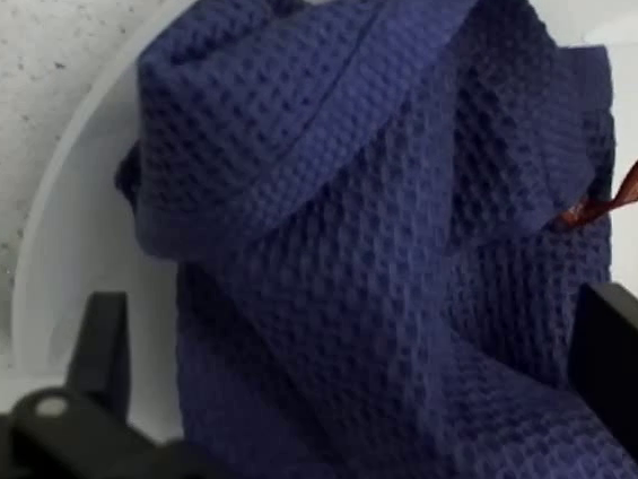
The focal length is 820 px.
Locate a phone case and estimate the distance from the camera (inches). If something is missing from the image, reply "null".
null

